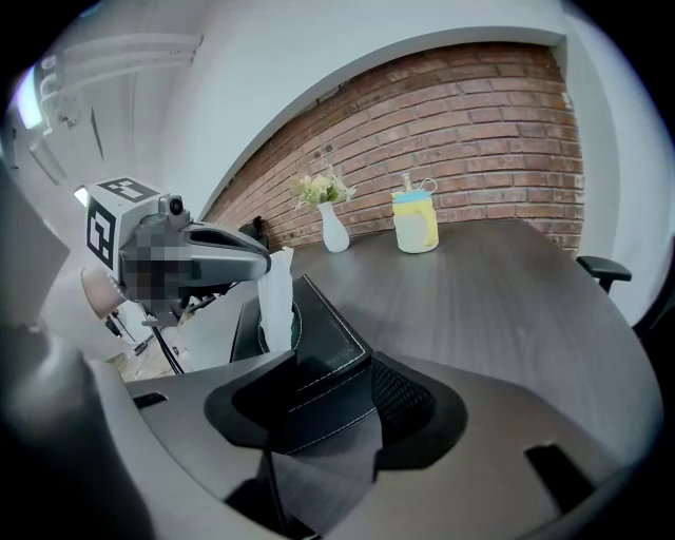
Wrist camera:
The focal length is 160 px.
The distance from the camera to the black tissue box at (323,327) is 144 mm.
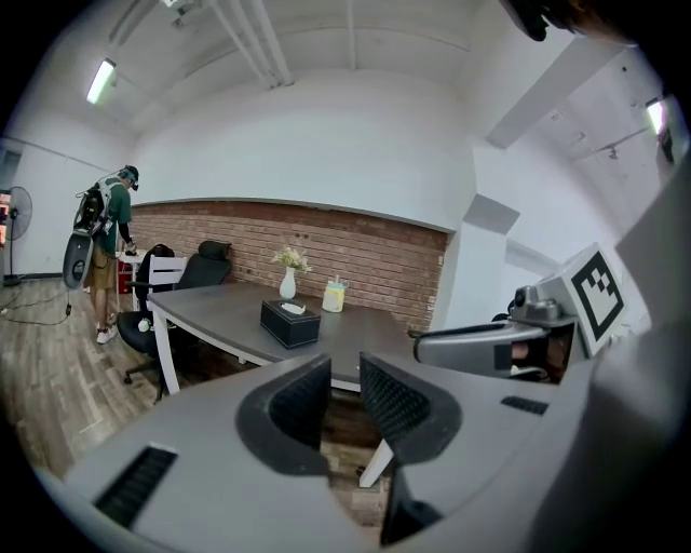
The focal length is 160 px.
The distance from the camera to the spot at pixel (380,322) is 905 mm.
